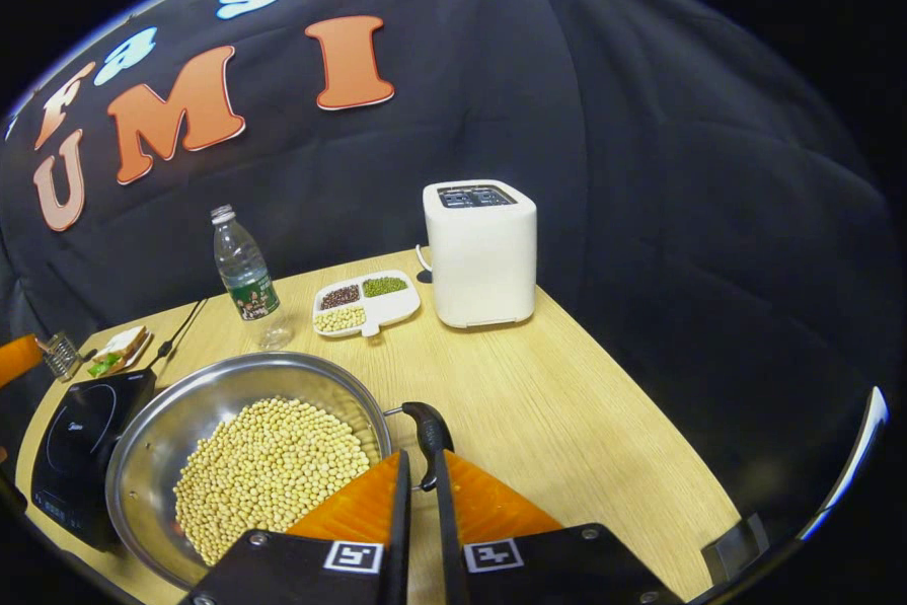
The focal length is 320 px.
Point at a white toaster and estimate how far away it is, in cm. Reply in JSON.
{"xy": [480, 218], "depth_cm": 31.7}
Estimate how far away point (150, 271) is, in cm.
62.6
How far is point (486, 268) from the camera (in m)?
0.350
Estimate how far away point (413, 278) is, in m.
0.567
